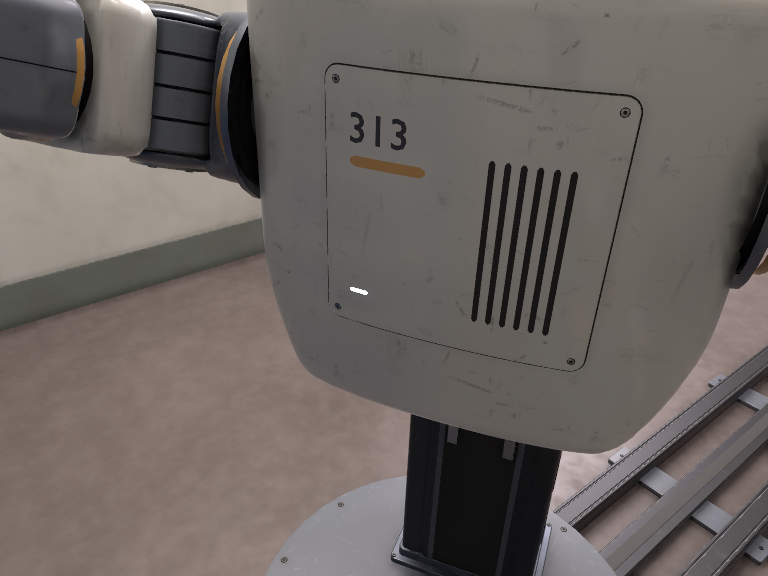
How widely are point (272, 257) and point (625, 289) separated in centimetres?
22.3

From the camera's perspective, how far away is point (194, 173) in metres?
1.823

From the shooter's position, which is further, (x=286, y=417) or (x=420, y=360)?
(x=286, y=417)

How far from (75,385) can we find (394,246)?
53.04 inches

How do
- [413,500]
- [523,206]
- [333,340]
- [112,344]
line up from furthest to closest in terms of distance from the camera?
1. [112,344]
2. [413,500]
3. [333,340]
4. [523,206]

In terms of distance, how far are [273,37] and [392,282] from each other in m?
0.151

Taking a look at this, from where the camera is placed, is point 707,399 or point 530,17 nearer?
point 530,17

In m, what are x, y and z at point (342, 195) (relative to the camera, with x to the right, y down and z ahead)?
(-0.024, -0.053, 0.364)

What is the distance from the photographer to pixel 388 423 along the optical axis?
1394 millimetres

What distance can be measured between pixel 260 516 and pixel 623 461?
710 mm

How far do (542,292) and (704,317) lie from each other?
0.284 feet

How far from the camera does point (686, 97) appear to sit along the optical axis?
11.14 inches

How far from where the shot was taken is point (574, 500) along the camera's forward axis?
46.13 inches

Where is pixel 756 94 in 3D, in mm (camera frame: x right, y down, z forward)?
(164, -85, 280)

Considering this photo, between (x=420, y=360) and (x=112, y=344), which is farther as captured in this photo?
(x=112, y=344)

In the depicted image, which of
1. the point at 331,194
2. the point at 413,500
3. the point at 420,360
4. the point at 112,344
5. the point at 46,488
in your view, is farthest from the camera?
the point at 112,344

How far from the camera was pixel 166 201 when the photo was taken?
1804 millimetres

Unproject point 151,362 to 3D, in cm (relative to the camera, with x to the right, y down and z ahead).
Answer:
(-56.8, 18.2, 155.8)

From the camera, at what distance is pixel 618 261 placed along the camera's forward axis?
32.6 centimetres

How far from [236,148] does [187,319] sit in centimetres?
142.1

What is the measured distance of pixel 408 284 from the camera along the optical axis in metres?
0.371

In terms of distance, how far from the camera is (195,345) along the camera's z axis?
1.624m

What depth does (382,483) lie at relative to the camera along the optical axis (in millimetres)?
907
